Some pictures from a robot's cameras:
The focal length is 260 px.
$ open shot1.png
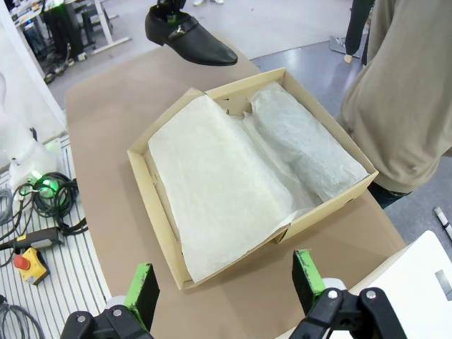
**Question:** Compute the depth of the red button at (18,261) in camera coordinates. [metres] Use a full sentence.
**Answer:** The photo places the red button at (18,261) at a depth of 0.473 meters.

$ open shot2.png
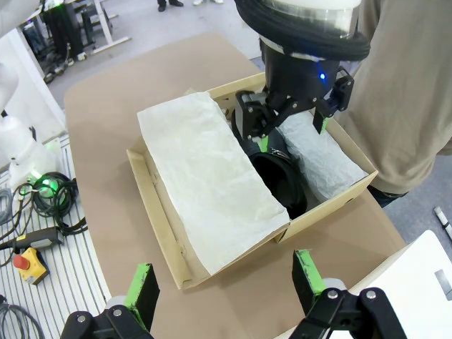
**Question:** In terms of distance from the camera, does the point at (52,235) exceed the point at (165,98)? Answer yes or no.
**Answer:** no

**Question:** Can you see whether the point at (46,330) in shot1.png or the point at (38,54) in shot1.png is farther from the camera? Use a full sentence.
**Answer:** Of the point at (46,330) in shot1.png and the point at (38,54) in shot1.png, the more distant from the viewpoint is the point at (38,54) in shot1.png.

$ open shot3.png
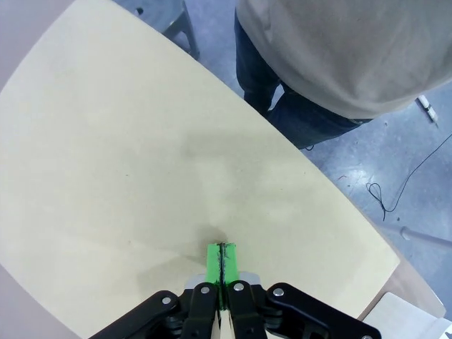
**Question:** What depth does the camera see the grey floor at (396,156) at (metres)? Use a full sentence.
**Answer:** The z-distance from the camera to the grey floor at (396,156) is 1.175 meters.

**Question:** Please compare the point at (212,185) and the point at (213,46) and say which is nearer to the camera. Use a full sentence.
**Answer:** Between the point at (212,185) and the point at (213,46), the one more in the foreground is the point at (212,185).

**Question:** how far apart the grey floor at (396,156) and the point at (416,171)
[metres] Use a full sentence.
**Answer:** The straight-line distance between the grey floor at (396,156) and the point at (416,171) is 0.165 meters.

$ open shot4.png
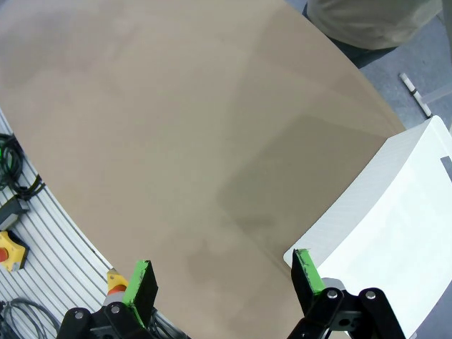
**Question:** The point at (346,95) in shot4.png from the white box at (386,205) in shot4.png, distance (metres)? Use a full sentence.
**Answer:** The segment joining the point at (346,95) in shot4.png and the white box at (386,205) in shot4.png has a length of 0.205 meters.

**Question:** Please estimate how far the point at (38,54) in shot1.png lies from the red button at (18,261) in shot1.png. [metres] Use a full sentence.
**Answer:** The actual distance between the point at (38,54) in shot1.png and the red button at (18,261) in shot1.png is close to 3.017 meters.

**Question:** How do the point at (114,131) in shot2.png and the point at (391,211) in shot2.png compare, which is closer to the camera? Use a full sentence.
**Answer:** Weighing the point at (114,131) in shot2.png against the point at (391,211) in shot2.png for camera distance, the nearer is the point at (114,131) in shot2.png.

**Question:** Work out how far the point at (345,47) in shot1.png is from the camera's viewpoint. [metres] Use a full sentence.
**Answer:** The camera depth at the point at (345,47) in shot1.png is 1.969 meters.

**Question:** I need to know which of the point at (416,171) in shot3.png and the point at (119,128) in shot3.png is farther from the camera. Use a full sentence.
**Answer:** Comparing the point at (416,171) in shot3.png with the point at (119,128) in shot3.png, the object at greater depth is the point at (416,171) in shot3.png.

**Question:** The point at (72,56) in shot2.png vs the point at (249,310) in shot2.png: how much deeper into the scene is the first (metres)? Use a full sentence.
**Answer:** The range offset of the point at (72,56) in shot2.png beyond the point at (249,310) in shot2.png is 1.946 meters.

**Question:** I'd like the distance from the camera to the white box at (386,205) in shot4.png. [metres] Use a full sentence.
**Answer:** The estimated depth of the white box at (386,205) in shot4.png from the camera is 0.277 meters.

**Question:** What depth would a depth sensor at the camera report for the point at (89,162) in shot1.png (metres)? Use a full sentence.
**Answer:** The point at (89,162) in shot1.png lies at roughly 0.647 meters from the camera.

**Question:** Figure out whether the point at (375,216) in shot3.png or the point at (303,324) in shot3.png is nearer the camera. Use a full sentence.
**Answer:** Between the point at (303,324) in shot3.png and the point at (375,216) in shot3.png, the one that comes first in depth is the point at (303,324) in shot3.png.

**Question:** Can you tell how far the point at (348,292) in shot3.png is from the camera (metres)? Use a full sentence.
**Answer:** The distance between the lens and the point at (348,292) in shot3.png is 0.183 meters.

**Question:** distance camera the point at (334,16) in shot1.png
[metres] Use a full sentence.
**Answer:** From where the picture was taken, the point at (334,16) in shot1.png is about 2.259 meters away.

